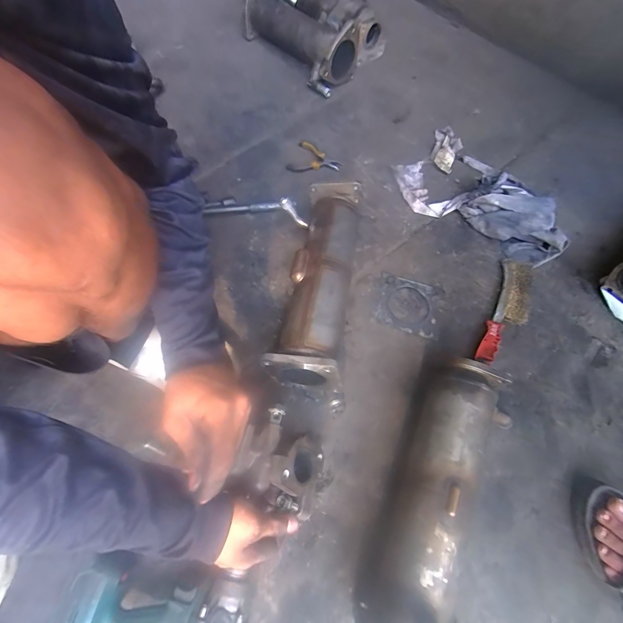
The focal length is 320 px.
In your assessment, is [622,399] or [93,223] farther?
[622,399]

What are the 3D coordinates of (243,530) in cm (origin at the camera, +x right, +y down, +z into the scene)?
(-6.4, 20.8, 30.0)

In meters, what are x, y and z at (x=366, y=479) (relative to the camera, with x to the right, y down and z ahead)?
(0.079, 0.244, 0.460)

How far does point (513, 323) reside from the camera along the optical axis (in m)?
0.53

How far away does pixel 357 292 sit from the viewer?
0.57 meters

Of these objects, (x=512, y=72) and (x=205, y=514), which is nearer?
(x=205, y=514)

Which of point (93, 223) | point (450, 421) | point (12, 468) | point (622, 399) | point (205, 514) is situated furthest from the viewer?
point (622, 399)

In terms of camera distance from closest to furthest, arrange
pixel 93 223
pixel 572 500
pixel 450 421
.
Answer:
pixel 93 223 < pixel 450 421 < pixel 572 500

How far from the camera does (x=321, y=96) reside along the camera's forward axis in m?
0.76

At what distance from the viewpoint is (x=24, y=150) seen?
0.13 m

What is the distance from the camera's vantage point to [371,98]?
759 mm

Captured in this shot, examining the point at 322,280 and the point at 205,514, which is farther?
the point at 322,280

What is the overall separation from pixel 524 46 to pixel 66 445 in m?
1.20

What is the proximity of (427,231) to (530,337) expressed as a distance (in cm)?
26.3

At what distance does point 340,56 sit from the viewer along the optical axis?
697 mm

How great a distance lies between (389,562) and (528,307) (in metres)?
0.44

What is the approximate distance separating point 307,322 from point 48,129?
0.33m

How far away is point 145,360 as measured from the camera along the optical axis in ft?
1.45

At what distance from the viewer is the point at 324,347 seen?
419mm

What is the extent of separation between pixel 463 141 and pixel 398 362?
53.0 cm

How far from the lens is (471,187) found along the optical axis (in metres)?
0.65

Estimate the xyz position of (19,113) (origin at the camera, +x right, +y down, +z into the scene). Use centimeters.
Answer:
(-11.8, -8.0, 12.8)

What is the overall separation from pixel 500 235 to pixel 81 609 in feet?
2.64
